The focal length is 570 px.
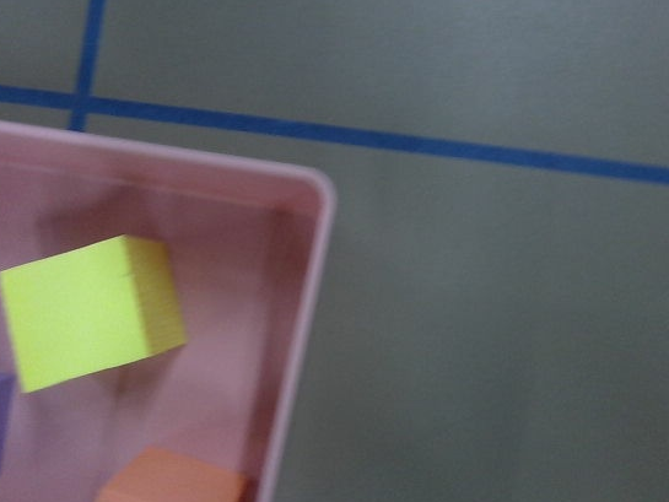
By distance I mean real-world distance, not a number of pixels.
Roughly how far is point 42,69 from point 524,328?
1.077ft

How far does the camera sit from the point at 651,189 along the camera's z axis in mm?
328

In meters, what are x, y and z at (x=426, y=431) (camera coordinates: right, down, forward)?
(0.054, 0.106, 0.334)

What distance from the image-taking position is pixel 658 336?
1.073ft

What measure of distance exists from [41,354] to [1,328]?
0.08 m

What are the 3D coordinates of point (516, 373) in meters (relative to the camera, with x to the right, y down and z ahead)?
(0.107, 0.072, 0.332)

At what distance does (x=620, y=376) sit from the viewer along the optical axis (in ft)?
1.08

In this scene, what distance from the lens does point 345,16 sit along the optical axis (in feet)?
1.11

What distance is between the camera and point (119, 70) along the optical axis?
34.4 cm

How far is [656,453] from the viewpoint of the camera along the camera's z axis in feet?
1.07

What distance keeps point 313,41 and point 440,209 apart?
12.6 cm

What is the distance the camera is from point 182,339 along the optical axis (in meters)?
0.33

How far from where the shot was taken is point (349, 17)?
1.106 feet

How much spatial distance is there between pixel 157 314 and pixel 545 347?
221mm

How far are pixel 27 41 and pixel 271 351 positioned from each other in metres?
0.24

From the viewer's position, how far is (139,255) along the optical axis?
30.3cm

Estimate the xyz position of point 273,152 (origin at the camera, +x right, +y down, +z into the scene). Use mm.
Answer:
(-37, -59, 339)

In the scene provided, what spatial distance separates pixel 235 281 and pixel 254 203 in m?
0.05
